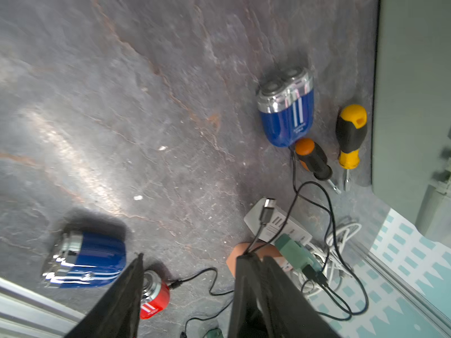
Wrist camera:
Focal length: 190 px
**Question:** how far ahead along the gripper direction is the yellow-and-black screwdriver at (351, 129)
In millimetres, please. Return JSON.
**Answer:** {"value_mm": 172}

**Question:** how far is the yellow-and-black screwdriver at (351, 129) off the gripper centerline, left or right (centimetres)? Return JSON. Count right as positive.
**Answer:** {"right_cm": 19.3}

